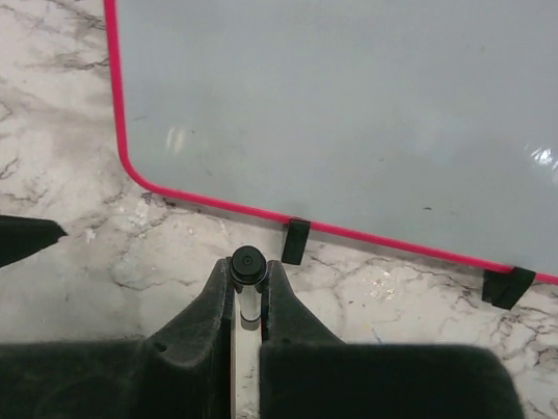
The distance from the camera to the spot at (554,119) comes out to 0.194 meters.
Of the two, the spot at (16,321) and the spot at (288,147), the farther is the spot at (16,321).
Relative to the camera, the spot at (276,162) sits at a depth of 0.233 meters.
